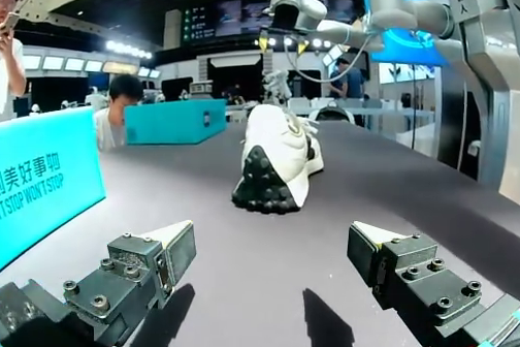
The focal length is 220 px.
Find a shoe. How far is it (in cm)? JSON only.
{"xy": [275, 162], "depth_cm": 24.4}
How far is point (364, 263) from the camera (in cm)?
8.3
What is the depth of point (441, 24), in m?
0.469
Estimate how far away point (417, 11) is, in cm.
46.3
